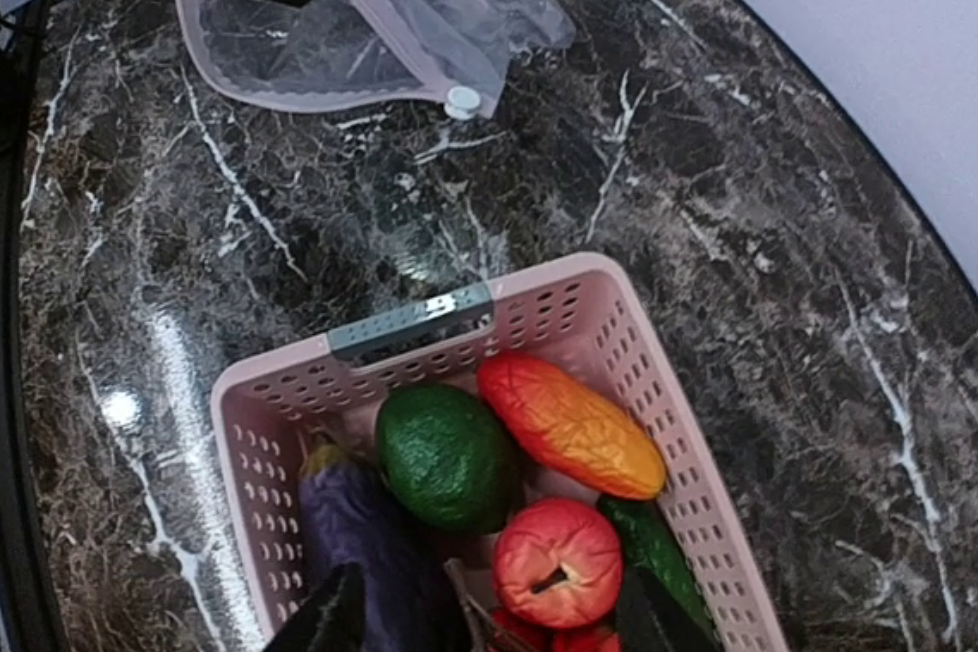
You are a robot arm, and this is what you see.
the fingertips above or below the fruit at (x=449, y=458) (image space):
below
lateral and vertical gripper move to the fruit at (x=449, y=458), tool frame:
0.020 m left and 0.096 m down
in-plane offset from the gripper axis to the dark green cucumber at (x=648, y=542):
0.079 m right and 0.143 m down
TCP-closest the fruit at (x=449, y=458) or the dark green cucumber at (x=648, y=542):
the fruit
